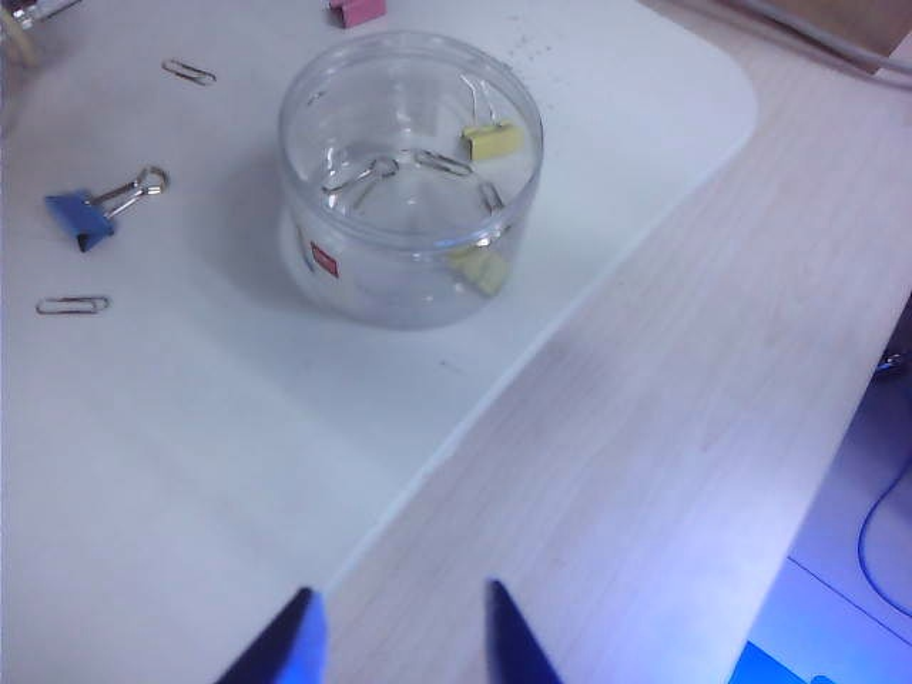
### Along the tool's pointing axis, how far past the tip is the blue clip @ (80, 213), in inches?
7.9

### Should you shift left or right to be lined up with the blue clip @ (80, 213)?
left

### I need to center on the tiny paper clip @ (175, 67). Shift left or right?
left

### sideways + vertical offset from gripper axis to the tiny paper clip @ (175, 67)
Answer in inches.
left 5.5, up 1.7

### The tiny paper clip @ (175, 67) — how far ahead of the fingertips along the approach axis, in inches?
11.1

